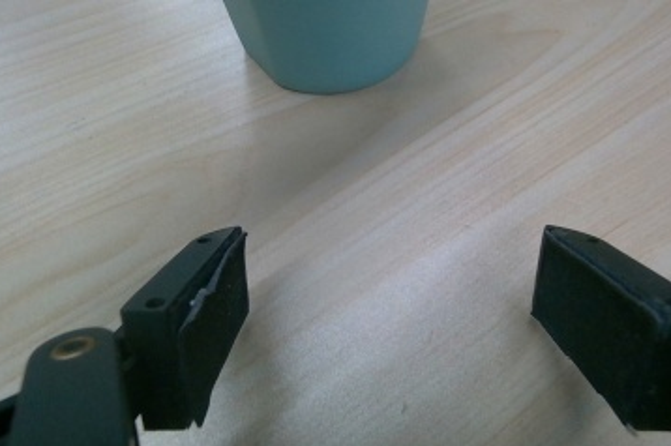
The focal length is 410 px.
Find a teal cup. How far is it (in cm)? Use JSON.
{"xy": [328, 44], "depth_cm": 12.9}
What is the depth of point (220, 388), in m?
0.101
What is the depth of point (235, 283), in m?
0.086
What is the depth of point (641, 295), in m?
0.064
